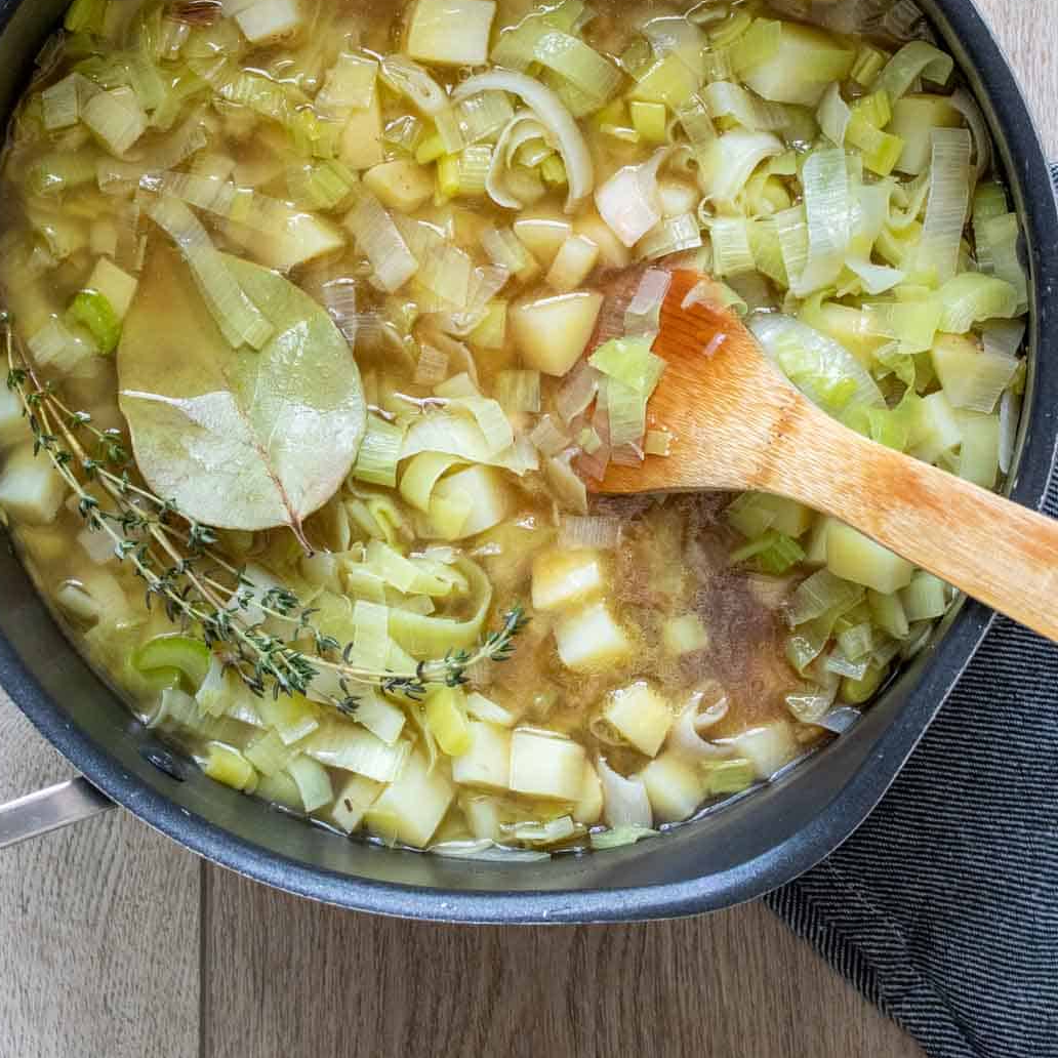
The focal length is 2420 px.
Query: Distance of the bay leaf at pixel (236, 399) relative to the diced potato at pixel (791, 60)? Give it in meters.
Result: The segment joining the diced potato at pixel (791, 60) and the bay leaf at pixel (236, 399) has a length of 0.143 meters.
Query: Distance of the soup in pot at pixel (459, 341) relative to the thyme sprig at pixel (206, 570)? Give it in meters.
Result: The segment joining the thyme sprig at pixel (206, 570) and the soup in pot at pixel (459, 341) has a length of 0.075 meters.
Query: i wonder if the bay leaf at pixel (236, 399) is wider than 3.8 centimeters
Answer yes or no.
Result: Yes.
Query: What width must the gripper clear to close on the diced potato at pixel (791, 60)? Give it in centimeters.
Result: A gripper closing on the diced potato at pixel (791, 60) needs an opening of about 1.7 centimeters.
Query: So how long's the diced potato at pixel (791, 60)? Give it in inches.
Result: At full length, the diced potato at pixel (791, 60) measures close to 1.0 inches.
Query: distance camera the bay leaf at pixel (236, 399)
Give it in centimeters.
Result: The camera sees the bay leaf at pixel (236, 399) at a depth of 53.3 centimeters.
